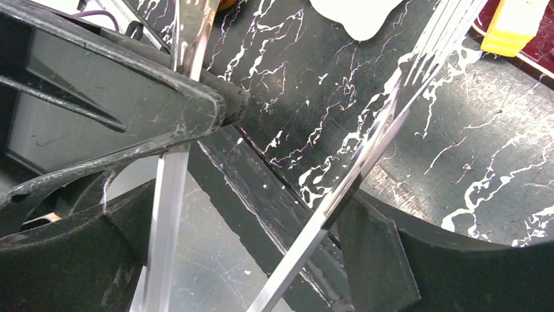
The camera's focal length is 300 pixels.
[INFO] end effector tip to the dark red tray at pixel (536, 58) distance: 28.3 centimeters
